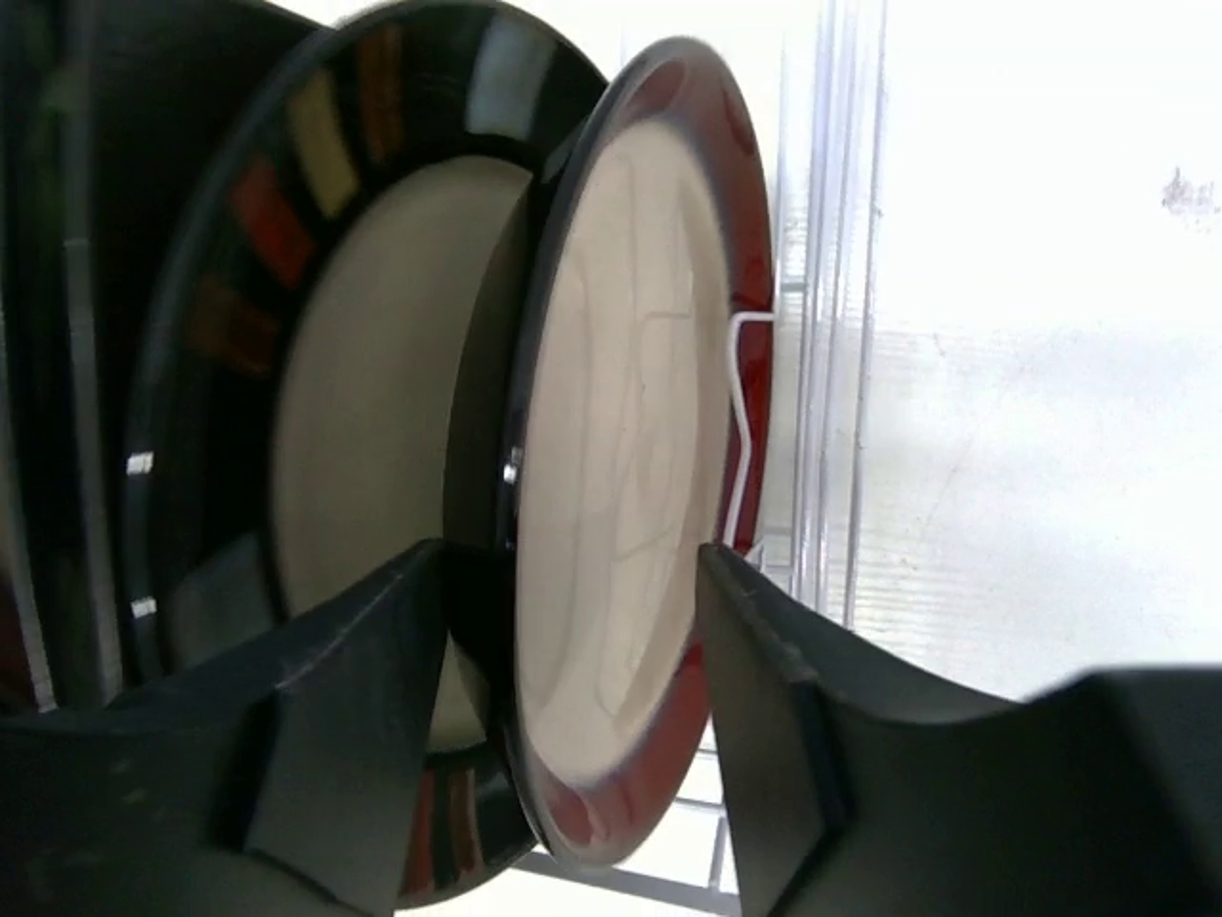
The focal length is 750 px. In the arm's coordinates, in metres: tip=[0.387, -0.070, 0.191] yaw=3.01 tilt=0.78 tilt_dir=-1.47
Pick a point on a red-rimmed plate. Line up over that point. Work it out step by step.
Red-rimmed plate: pixel (621, 444)
Where the gripper would land: (629, 507)
Error right in the picture ≈ -0.002 m
Error up in the picture ≈ 0.018 m
Picture right, in the arm's axes = (cos(yaw), sin(yaw)) = (cos(3.01), sin(3.01)) = (-0.991, 0.131)
Picture up, in the arm's axes = (-sin(yaw), cos(yaw)) = (-0.131, -0.991)
Move = error right × picture right + error up × picture up = -0.002 × (-0.991, 0.131) + 0.018 × (-0.131, -0.991) = (0.000, -0.018) m
Goal = tip + move = (0.387, -0.070) + (0.000, -0.018) = (0.387, -0.088) m
Distance to move = √(0.000² + (-0.018)²) = 0.018 m
Lined up already (within 0.02 m)? 0.018 < 0.02, so yes
